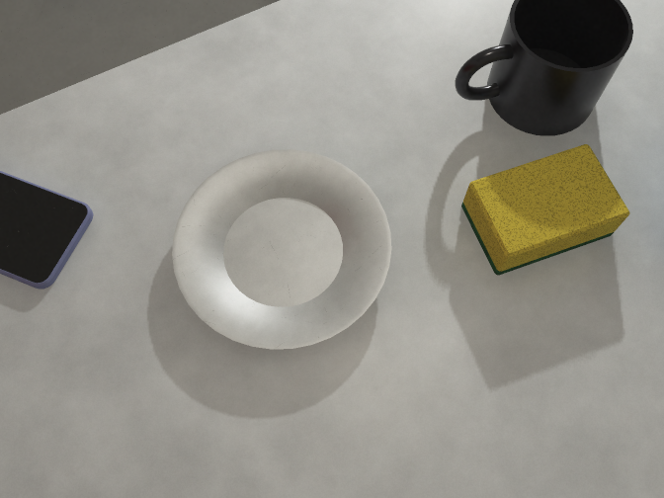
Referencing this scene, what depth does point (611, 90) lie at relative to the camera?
53.5 centimetres

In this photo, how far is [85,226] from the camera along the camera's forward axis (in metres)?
0.48

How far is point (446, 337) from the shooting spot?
45.4 centimetres

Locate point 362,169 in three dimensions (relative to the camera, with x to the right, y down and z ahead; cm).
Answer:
(2.2, -5.9, 50.7)

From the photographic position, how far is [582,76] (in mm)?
454

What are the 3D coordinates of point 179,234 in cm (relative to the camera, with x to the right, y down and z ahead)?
(-10.5, -1.0, 46.7)

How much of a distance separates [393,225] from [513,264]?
8.7 centimetres

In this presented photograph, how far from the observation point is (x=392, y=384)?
441 millimetres

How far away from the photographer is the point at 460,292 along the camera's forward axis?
467mm

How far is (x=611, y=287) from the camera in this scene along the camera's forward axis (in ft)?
1.54

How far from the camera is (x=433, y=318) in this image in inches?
18.08

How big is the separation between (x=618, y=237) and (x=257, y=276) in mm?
256

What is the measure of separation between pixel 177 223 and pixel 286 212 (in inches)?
3.00

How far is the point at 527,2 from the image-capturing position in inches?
19.35

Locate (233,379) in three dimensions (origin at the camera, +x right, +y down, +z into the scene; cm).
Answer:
(-6.4, 8.5, 44.3)
